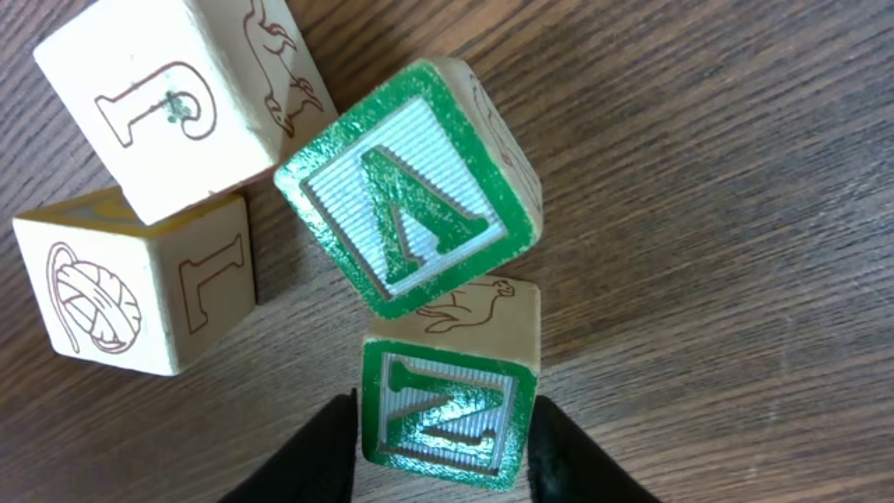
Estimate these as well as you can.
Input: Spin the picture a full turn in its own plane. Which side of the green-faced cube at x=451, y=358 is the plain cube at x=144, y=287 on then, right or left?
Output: Left
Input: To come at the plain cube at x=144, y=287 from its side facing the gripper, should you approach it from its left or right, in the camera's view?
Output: Right
